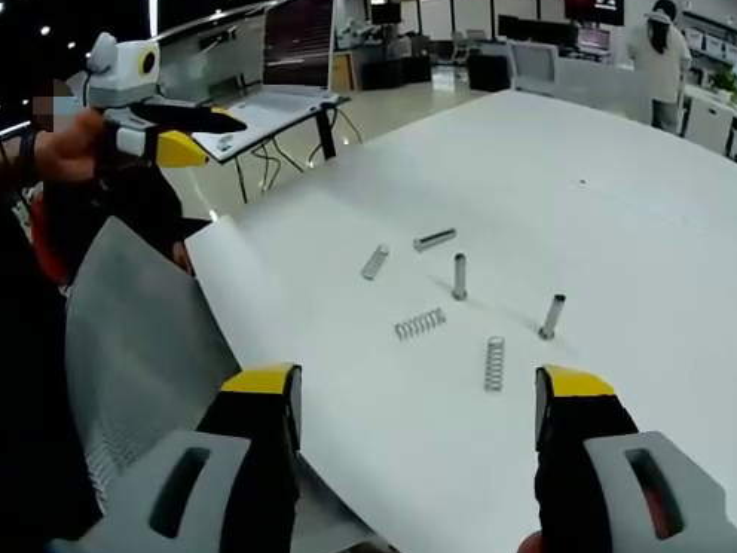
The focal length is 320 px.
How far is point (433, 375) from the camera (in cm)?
27.0
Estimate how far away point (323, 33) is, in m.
0.49
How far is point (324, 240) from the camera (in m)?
0.45
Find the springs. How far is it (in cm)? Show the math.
Pixel: (419, 323)
Endpoints: (395, 334), (445, 315)
Size in the image = sqrt((445 - 395)**2 + (334 - 315)**2) = 53 px
Physical size ~ 5.6 cm
Depth = focal length * physical size / size in the image = 320 * 5.6 / 53 = 33.8 cm
